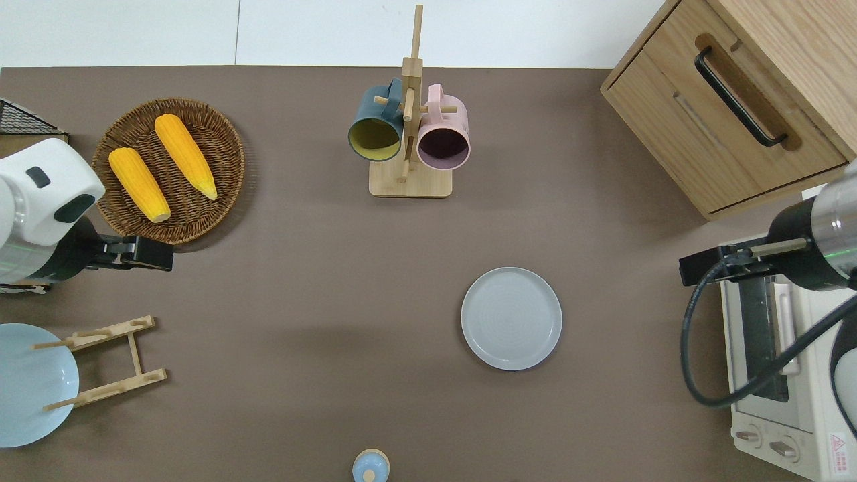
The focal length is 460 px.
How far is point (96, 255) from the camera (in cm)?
45.7
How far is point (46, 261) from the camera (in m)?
0.406
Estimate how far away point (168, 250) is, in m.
0.517
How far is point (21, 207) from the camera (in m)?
0.361
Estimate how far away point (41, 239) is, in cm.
37.6
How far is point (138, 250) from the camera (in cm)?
47.0
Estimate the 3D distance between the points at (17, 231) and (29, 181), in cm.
4.6
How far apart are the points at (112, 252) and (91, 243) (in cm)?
2.6
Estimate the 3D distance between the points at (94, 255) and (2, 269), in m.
0.089
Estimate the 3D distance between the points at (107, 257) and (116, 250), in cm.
1.1
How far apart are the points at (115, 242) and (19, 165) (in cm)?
11.4
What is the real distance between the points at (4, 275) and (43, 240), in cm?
3.9
